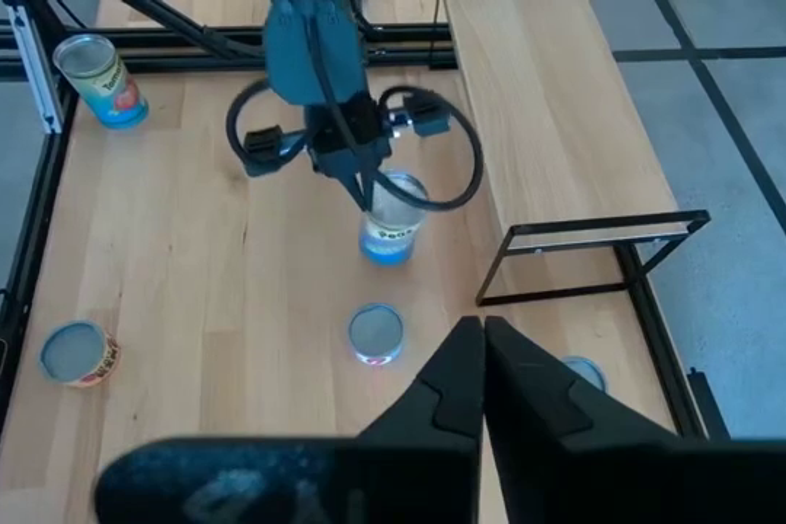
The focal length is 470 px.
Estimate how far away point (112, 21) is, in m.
0.721
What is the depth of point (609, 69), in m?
0.579
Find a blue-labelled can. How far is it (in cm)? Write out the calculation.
Position in the image: (86, 58)
Endpoints: (82, 96), (123, 63)
Span in the image = sqrt((123 - 82)**2 + (96 - 63)**2) = 53 px
Physical span ~ 6.6 cm
Depth = focal length * physical span / span in the image = 470 * 6.6 / 53 = 58.5 cm
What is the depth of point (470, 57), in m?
0.566
